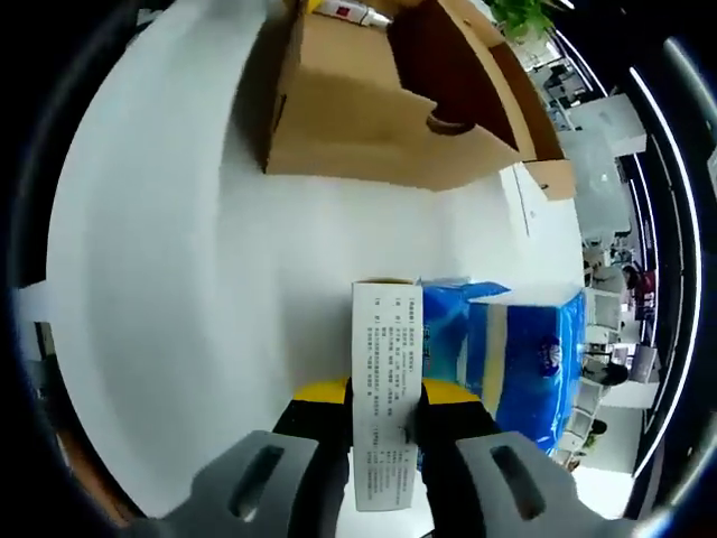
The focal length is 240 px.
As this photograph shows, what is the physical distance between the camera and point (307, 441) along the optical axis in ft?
0.189

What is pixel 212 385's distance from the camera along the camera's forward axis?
0.108m

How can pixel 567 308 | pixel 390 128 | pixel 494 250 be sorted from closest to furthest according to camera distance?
pixel 567 308 < pixel 390 128 < pixel 494 250

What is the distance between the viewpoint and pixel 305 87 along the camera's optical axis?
6.4cm

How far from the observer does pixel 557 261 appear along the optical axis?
40.3cm

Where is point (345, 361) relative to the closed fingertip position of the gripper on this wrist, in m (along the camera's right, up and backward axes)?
(-0.032, -0.005, -0.027)

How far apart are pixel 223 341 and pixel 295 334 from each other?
4.7cm

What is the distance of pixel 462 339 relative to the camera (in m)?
0.118

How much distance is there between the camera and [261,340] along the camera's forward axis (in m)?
0.128

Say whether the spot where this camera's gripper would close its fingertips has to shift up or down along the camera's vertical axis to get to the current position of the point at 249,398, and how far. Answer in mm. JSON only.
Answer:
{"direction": "down", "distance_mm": 24}

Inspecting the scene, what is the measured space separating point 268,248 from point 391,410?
11.3cm

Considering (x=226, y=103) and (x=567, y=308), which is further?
(x=226, y=103)

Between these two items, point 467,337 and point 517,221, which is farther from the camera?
point 517,221

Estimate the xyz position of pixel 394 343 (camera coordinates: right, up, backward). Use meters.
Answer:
(0.008, -0.027, -0.088)

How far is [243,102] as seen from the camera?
12.1 cm

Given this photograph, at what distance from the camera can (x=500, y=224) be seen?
266 mm

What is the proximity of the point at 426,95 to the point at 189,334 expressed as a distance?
28.1cm

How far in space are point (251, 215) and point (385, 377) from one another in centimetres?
11.9

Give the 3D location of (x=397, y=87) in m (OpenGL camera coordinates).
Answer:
(0.009, 0.074, -0.072)

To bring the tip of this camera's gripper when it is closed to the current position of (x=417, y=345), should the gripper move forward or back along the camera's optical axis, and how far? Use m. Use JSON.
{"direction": "back", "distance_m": 0.039}

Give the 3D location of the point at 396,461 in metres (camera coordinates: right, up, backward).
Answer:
(0.009, -0.081, -0.078)

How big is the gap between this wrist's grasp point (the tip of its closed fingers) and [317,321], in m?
0.058

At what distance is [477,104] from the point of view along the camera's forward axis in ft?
0.483

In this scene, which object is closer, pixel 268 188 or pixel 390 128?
pixel 390 128

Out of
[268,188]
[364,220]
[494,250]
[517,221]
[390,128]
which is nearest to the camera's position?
[390,128]

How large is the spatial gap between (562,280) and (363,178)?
524 mm

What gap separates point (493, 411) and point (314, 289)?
127 millimetres
